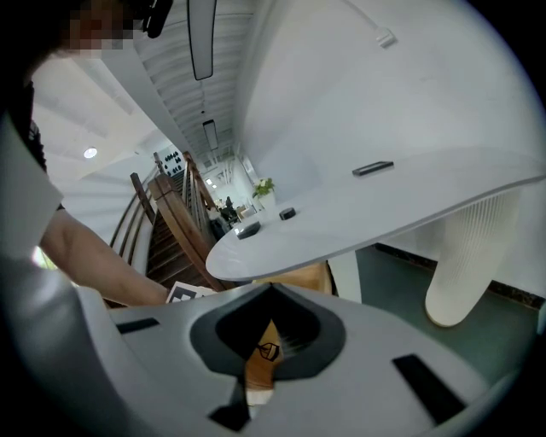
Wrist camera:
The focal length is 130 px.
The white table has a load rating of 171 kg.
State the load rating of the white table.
171 kg

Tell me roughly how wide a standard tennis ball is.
A standard tennis ball is about 6.7 centimetres in diameter.

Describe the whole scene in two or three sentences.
A wide fisheye view shows a bright indoor space with white walls and a curved white table. A staircase with wooden railings is on the left, where a person is partly in view. Part of a grey and black gripper fills the bottom of the picture.

Between the wooden staircase @ (x=175, y=230) and the spot at (x=299, y=227), what's the distance? Round it. Say it as you would aloud.
Ninety-three centimetres

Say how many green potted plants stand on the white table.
One plant

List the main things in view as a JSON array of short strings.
["white table", "staircase", "wooden railing", "green plant", "ceiling lights", "person's arm", "gripper", "small dark objects"]

